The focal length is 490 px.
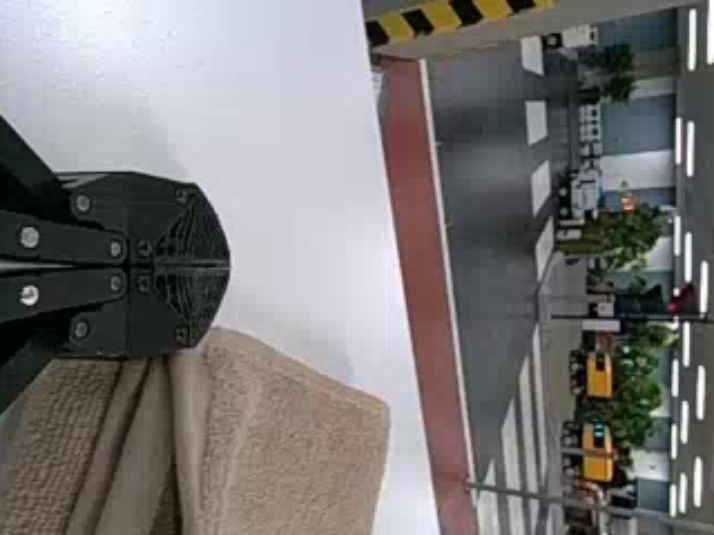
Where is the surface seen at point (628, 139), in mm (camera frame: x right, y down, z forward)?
(6759, -3205, 11520)

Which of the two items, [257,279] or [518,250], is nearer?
[257,279]

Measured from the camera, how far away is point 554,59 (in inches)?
331.47

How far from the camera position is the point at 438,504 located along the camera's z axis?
3045 mm

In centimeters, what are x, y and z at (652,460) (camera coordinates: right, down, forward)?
(673.7, 440.5, 1049.4)

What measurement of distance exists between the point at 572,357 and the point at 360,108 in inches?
375.88

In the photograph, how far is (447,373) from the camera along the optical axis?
3.24m

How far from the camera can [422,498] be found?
1.491 feet

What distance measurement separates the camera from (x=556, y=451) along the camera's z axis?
23.203 feet

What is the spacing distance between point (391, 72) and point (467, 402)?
239.9 cm

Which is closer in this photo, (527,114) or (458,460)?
(458,460)

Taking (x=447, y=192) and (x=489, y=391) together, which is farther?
(x=489, y=391)

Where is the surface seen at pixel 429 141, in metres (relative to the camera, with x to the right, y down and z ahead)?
(0.451, -0.779, 2.957)

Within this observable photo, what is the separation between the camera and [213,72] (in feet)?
0.77

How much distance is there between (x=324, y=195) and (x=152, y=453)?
0.18 meters

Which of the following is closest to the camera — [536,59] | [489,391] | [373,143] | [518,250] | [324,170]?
[324,170]

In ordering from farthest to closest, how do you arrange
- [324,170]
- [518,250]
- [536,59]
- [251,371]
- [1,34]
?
[536,59], [518,250], [324,170], [251,371], [1,34]

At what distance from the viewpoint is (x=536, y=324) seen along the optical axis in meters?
6.03

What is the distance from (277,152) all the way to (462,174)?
11.224ft

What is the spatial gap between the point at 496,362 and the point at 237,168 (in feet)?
14.38

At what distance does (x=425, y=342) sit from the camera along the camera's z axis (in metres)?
2.92

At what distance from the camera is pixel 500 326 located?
175.17 inches

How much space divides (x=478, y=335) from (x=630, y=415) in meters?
7.08
